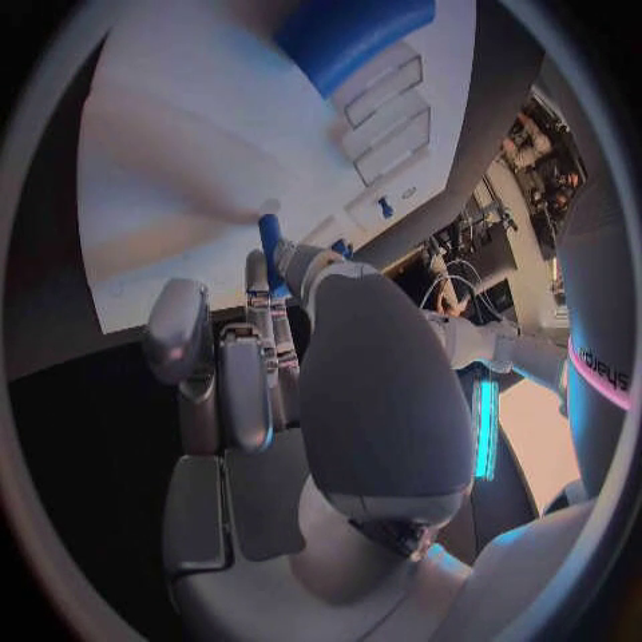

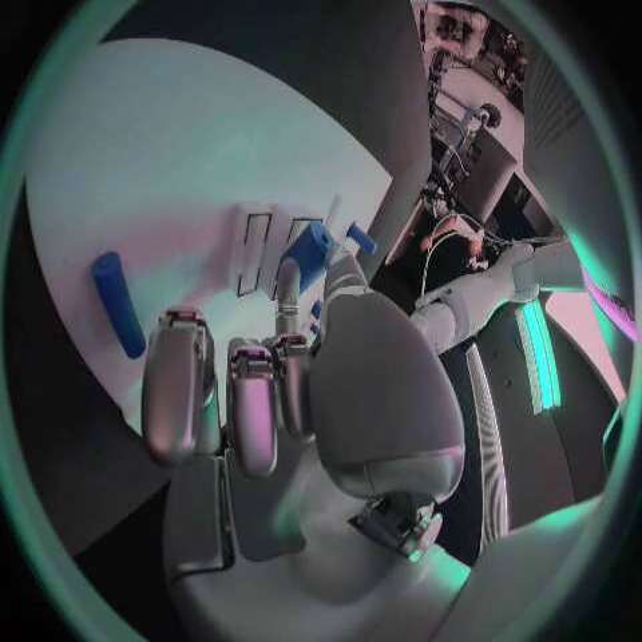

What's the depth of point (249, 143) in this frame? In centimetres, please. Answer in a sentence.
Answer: Point (249, 143) appears at a camera distance of 7.8 cm.
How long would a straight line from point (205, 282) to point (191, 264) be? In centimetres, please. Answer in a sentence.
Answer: The estimated distance from point (191, 264) to point (205, 282) is 1.8 cm.
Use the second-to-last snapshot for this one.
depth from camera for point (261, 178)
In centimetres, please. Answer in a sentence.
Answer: The camera depth at point (261, 178) is 10.6 cm.
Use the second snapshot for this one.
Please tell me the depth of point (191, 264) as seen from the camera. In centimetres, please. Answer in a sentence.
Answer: The distance between the lens and point (191, 264) is 9.4 cm.
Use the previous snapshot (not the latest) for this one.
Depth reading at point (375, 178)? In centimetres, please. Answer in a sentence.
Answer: In camera coordinates, point (375, 178) has a depth of 13.2 cm.
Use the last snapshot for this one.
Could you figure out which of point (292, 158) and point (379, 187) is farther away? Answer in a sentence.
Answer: Of the pair point (292, 158) and point (379, 187), the one farther out is point (379, 187).
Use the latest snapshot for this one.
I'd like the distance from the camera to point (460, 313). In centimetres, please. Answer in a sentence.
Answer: Point (460, 313) lies at roughly 31.2 cm from the camera.
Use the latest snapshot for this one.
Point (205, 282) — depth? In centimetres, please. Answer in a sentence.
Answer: Point (205, 282) has a depth from the camera of 11.0 cm.
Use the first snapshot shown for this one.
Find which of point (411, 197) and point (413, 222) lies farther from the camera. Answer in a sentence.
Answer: Of point (411, 197) and point (413, 222), the more distant from the viewpoint is point (413, 222).
